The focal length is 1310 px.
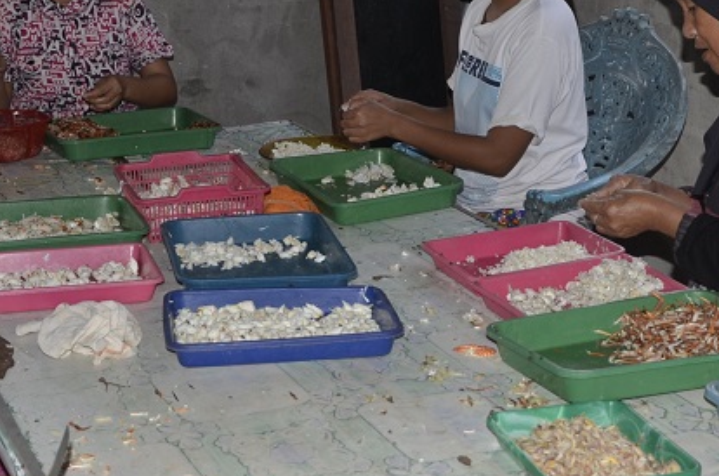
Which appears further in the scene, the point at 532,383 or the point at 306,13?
the point at 306,13

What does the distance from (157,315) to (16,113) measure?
6.07 feet

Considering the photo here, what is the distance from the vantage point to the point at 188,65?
6690 millimetres

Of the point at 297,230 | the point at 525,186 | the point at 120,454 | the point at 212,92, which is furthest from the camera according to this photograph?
the point at 212,92

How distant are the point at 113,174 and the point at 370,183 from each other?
2.93 feet

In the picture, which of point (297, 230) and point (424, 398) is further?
point (297, 230)

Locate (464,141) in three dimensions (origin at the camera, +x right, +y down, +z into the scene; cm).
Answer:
(36, -32, 440)

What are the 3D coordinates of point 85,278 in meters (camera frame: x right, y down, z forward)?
(-0.68, 0.10, 3.29)

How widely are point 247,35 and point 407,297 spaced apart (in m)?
3.81

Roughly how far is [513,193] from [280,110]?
8.79ft

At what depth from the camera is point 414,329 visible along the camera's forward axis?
301 cm

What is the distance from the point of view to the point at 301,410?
8.45ft

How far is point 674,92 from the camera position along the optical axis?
4.62m

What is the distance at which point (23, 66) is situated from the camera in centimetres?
529

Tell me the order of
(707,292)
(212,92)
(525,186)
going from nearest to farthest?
(707,292), (525,186), (212,92)

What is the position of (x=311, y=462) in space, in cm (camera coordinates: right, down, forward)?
(-8, 40, 235)

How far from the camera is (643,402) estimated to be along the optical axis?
8.37 feet

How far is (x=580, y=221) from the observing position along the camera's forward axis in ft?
13.9

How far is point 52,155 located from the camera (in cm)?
473

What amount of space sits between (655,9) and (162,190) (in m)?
2.66

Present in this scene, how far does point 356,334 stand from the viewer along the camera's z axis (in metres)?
2.81

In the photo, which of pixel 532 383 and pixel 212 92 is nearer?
pixel 532 383

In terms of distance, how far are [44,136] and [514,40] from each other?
1706mm
